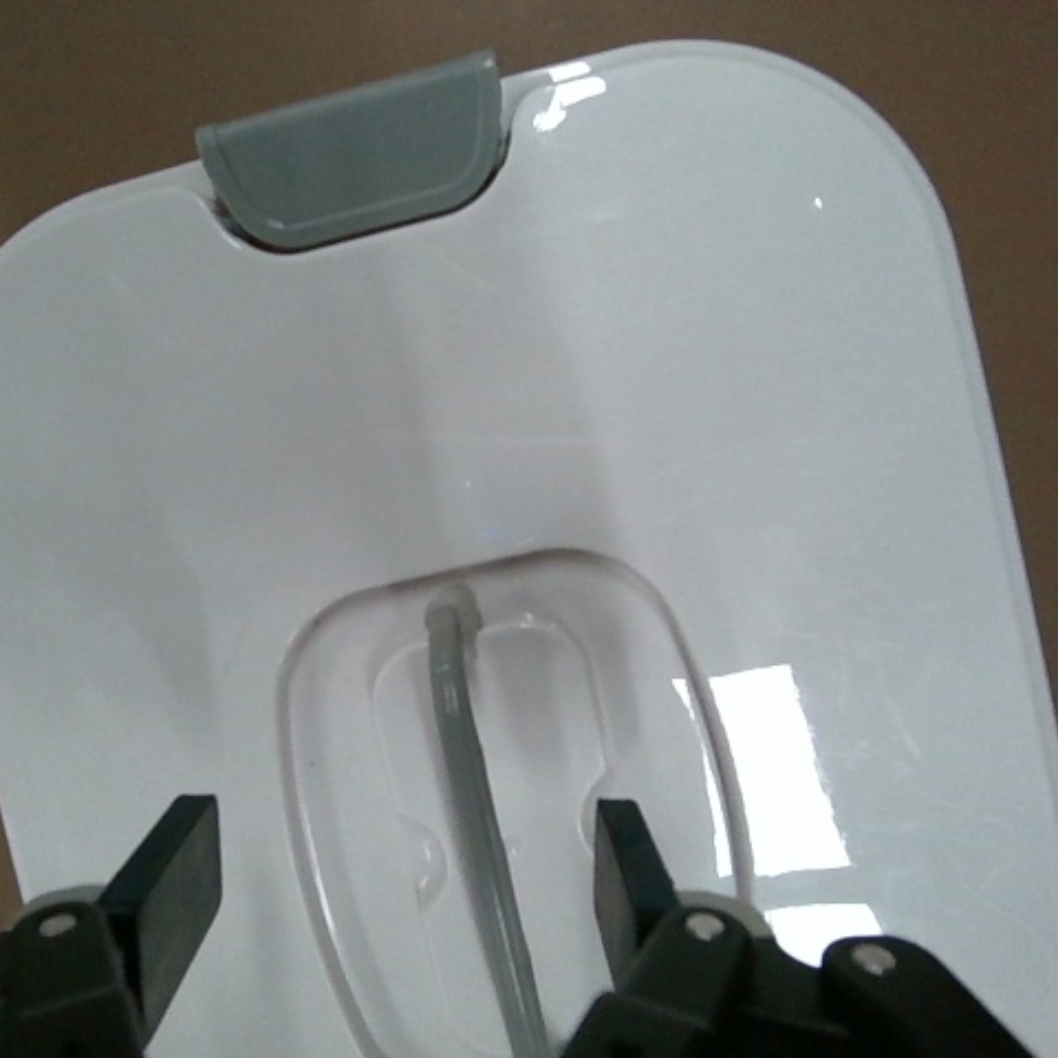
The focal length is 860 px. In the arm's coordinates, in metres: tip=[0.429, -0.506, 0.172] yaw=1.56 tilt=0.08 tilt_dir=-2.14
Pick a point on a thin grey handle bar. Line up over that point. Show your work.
Thin grey handle bar: pixel (477, 774)
Where the gripper would land: (421, 811)
Error right in the picture: about 0.013 m
Error up in the picture: about 0.009 m
Picture right, in the arm's axes = (cos(yaw), sin(yaw)) = (cos(1.56), sin(1.56)) = (0.011, 1.000)
Picture up, in the arm's axes = (-sin(yaw), cos(yaw)) = (-1.000, 0.011)
Move = error right * picture right + error up * picture up = 0.013 * (0.011, 1.000) + 0.009 * (-1.000, 0.011) = (-0.009, 0.013) m
Goal = tip + move = (0.429, -0.506) + (-0.009, 0.013) = (0.420, -0.493) m
Length of the move = sqrt((-0.009)^2 + 0.013^2) = 0.016 m
Lined up before the move (within 0.02 m)? 0.016 < 0.02, so yes
